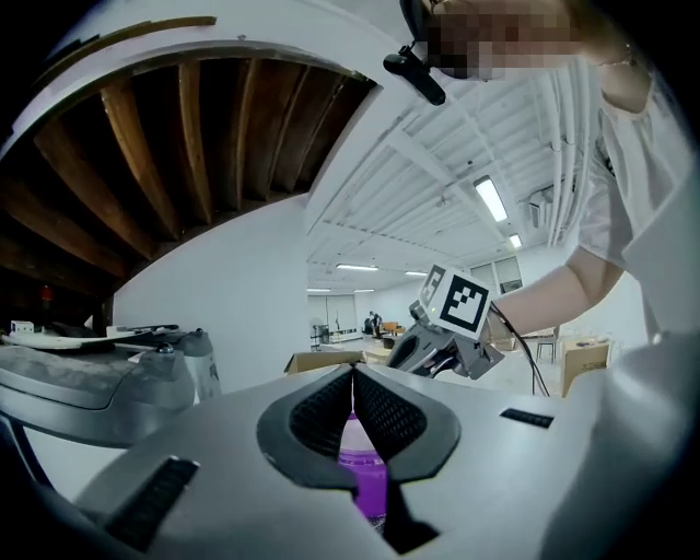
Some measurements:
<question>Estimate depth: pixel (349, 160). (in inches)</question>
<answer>46.1 inches</answer>
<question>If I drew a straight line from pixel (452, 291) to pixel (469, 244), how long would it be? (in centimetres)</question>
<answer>445.4 centimetres</answer>
